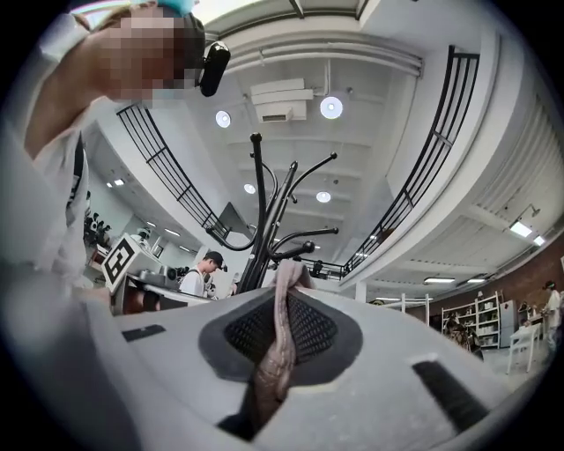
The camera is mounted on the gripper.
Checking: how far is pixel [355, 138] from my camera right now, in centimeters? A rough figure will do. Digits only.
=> 359
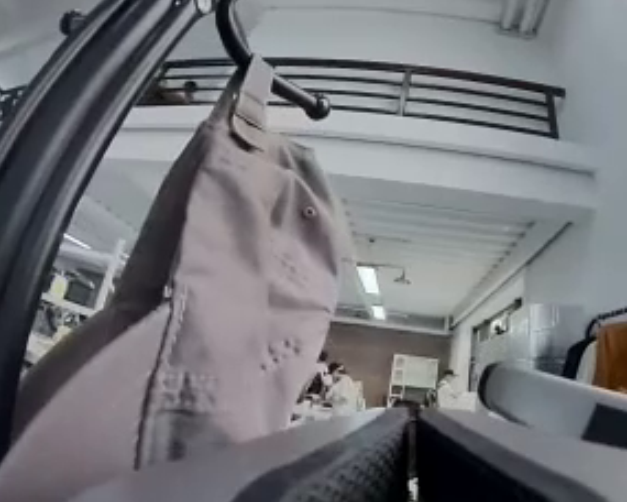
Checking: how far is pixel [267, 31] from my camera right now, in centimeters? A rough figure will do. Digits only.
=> 351
